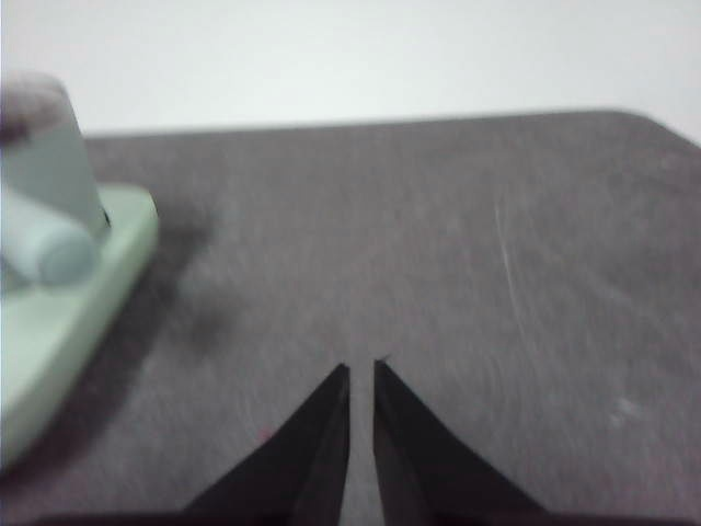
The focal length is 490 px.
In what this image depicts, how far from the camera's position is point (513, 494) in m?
0.070

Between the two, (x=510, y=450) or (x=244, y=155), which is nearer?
(x=510, y=450)

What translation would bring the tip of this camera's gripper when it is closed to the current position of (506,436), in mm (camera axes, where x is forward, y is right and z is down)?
(133, 75, 61)

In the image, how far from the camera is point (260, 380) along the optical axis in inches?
11.45

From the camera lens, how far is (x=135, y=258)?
0.334m

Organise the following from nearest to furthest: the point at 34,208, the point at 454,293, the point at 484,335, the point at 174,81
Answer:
1. the point at 34,208
2. the point at 484,335
3. the point at 454,293
4. the point at 174,81

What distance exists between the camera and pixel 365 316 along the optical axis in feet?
1.112

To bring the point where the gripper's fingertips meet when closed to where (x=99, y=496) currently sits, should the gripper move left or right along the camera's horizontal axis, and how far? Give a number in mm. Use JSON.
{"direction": "left", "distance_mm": 122}

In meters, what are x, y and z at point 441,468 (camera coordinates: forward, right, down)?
(0.076, 0.013, 0.032)

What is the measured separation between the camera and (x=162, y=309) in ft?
1.144

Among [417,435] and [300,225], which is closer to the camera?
[417,435]

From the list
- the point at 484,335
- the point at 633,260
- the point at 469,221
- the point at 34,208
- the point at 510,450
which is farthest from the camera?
the point at 469,221

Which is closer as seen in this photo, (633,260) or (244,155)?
(633,260)

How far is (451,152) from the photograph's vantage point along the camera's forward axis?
1.940 feet

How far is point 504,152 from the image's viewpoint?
588 mm

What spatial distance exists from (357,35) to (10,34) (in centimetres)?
44.2

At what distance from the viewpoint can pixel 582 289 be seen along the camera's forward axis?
0.360 m

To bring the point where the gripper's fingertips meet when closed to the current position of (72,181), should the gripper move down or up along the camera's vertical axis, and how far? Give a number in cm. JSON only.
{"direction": "up", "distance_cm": 7.7}

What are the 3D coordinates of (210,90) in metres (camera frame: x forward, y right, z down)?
(0.675, -0.202, -0.233)

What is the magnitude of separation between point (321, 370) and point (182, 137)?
47.3 centimetres

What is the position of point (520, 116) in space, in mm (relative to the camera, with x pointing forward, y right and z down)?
(707, 230, -207)

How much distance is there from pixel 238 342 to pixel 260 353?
0.019m

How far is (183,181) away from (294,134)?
0.182 m

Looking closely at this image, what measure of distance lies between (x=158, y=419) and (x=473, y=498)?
0.241 m

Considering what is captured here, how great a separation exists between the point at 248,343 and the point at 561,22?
587 millimetres

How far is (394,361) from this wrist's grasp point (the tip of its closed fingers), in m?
0.184

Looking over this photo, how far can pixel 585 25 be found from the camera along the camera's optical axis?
0.643 m
